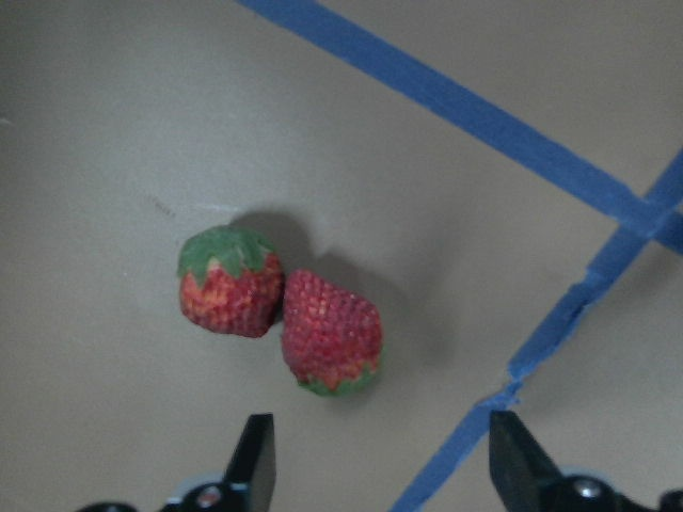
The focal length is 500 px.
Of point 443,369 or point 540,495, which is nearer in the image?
point 540,495

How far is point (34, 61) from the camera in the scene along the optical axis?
15.3 centimetres

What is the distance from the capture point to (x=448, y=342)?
0.160 metres

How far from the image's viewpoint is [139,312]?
17.5cm

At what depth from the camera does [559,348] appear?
0.155m

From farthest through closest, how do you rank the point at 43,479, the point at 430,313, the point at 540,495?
the point at 43,479, the point at 430,313, the point at 540,495

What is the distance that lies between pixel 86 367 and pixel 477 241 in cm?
14.9

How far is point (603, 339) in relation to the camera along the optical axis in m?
0.152

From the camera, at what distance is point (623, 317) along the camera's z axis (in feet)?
0.489

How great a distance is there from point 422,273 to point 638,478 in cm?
10.2

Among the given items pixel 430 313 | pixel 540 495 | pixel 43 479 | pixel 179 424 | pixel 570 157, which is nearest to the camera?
pixel 540 495

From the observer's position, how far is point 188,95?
149 mm

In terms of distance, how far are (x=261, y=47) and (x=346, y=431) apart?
0.425ft

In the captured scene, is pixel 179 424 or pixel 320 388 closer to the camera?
pixel 320 388

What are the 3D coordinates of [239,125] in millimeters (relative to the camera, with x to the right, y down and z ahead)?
(-31, -40, 149)

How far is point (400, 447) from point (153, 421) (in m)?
0.094

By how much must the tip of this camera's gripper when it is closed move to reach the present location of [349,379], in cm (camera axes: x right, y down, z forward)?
(-1.0, -2.2, -1.6)

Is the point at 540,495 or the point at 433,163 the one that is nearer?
the point at 540,495

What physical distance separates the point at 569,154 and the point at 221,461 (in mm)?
162

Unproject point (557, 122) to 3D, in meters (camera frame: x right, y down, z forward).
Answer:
(0.059, -0.037, 0.135)

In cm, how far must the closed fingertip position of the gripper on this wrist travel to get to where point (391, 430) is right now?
1.5

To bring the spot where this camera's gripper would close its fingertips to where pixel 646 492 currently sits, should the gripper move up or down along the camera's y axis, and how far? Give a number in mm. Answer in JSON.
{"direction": "down", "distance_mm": 21}

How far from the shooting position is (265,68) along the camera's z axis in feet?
0.469

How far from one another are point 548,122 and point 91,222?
5.78 inches

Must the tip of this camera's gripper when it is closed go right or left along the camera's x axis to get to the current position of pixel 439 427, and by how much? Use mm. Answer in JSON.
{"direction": "right", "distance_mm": 21}

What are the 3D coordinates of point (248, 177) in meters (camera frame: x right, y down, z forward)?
(-0.029, -0.025, 0.154)

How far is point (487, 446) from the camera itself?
170 mm
